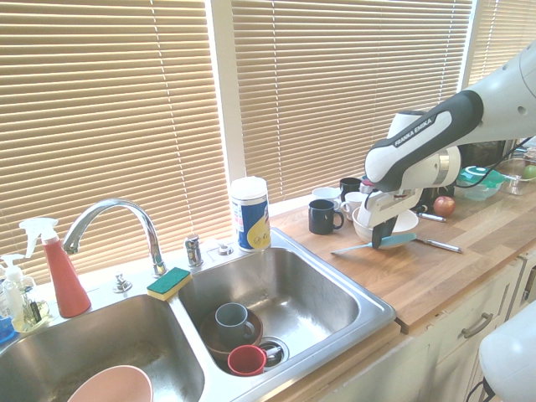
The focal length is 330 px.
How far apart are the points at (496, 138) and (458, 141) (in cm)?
4.6
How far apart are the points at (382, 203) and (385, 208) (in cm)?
3.0
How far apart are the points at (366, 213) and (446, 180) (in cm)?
17.8
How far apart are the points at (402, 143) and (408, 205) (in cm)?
31.2
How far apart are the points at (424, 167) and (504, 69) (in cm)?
20.5
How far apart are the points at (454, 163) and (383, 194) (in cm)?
16.8
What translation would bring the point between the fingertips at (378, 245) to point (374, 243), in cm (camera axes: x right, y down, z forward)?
-1.5, -0.8, -1.4
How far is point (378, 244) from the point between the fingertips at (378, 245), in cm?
2.9
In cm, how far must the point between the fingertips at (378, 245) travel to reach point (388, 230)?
5.1
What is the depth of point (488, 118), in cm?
44.1
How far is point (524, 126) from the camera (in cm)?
42.8
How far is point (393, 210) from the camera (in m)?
0.787
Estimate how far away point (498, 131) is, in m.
0.448
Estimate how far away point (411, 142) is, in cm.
53.9
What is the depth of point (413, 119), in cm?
66.1
